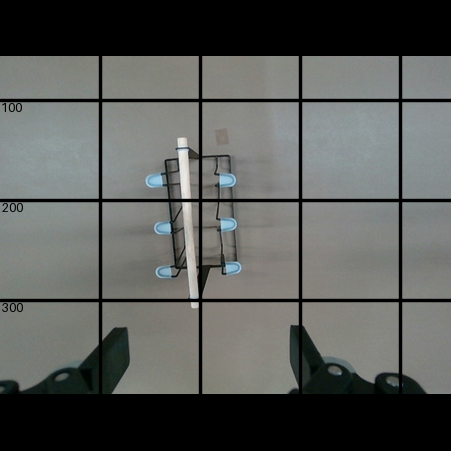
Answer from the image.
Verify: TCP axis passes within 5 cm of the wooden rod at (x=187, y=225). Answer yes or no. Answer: No
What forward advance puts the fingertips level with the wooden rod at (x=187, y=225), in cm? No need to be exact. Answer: 21 cm
